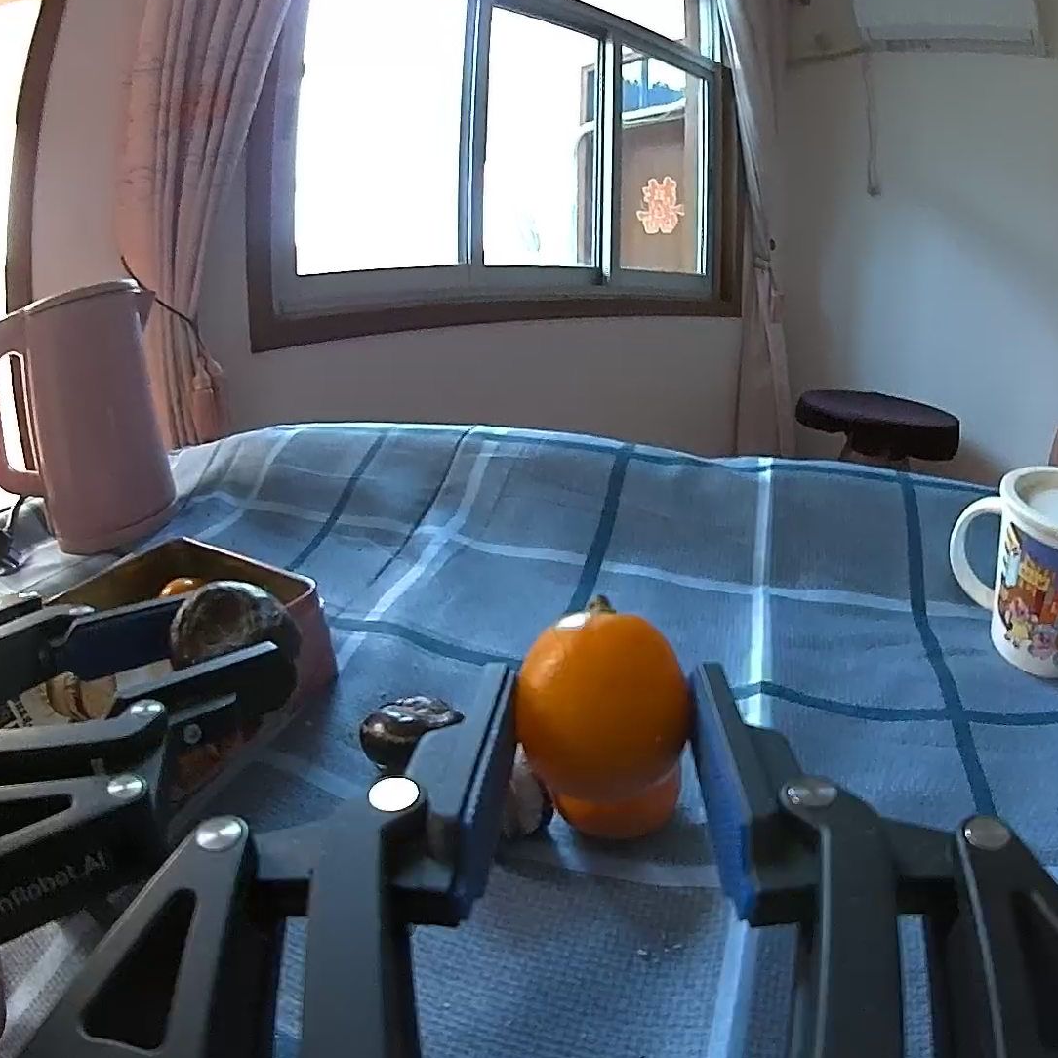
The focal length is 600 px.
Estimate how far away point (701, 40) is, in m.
1.85
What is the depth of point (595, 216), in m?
1.77
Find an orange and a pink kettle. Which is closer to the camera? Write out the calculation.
Orange: at (602, 704), depth ≈ 10.5 cm
Pink kettle: at (98, 453), depth ≈ 37.6 cm
Comparison: 10.5 < 37.6
Answer: orange
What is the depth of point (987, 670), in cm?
27.4
